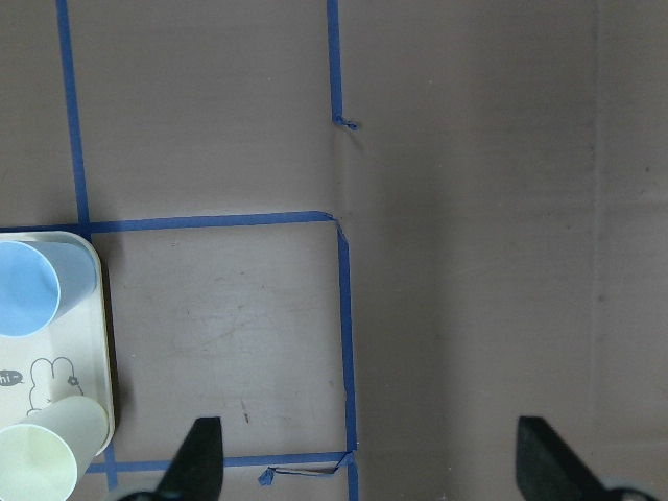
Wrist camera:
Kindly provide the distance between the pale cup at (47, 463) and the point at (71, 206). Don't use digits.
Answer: twenty-four centimetres
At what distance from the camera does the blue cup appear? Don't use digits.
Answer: forty-four centimetres
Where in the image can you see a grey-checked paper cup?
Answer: not in view
